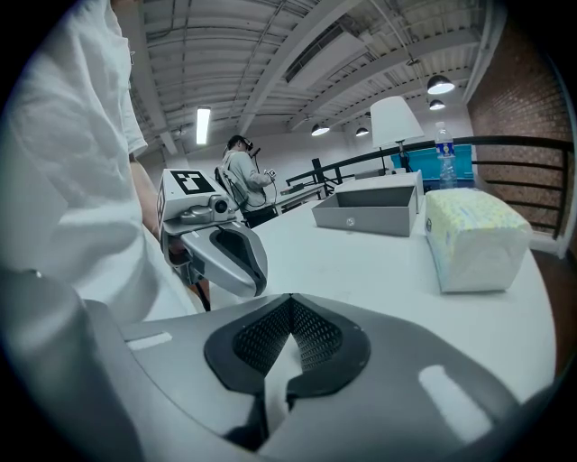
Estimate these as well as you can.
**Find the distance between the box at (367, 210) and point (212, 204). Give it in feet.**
0.9 ft.

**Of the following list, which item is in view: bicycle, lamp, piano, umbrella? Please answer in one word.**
Lamp

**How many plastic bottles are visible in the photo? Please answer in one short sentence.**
There is one plastic bottle visible.

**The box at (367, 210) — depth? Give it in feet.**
0.8 ft.

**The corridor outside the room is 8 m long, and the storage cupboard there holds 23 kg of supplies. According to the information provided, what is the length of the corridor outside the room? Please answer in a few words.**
8 m long

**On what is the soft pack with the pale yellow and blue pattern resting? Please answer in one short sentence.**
The soft pack is resting on the white table.

